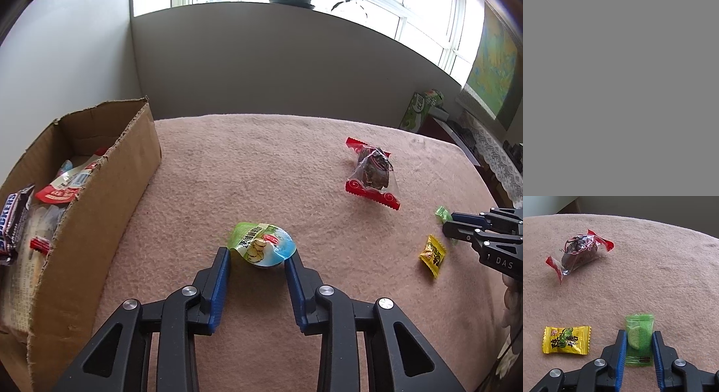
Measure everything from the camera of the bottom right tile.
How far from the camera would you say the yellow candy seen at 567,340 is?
about 12.2 centimeters
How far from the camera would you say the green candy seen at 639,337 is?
about 11.7 centimeters
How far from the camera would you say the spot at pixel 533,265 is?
about 19.3 centimeters
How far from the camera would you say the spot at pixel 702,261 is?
about 16.2 centimeters
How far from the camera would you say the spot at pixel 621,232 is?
about 20.5 centimeters
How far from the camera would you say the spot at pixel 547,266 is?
about 18.6 centimeters
